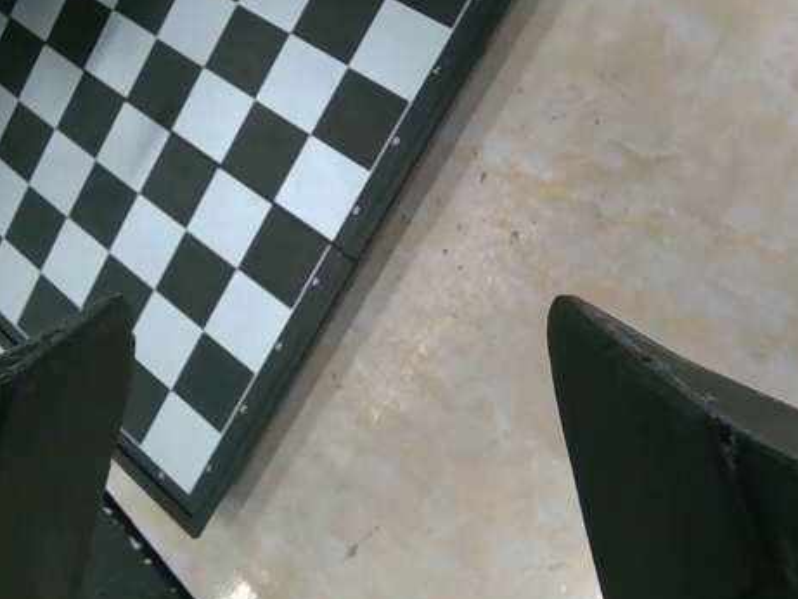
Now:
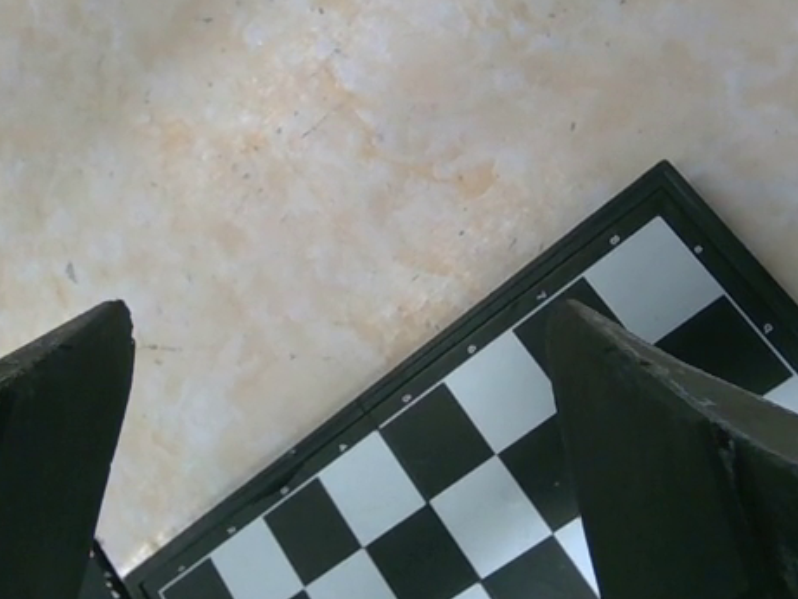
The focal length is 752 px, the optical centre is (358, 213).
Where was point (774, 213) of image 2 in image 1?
out of view
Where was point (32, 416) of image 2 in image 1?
on the gripper
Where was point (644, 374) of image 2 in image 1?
on the gripper
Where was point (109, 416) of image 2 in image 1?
on the gripper
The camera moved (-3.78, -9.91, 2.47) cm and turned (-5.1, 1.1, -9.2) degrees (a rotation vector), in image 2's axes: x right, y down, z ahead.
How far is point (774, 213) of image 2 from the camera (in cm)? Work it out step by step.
In image 1: out of view, so can't triangulate
Depth: about 28.3 cm
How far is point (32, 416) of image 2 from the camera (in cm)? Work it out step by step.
In image 1: it moves with the camera, so can't triangulate
Depth: about 10.1 cm
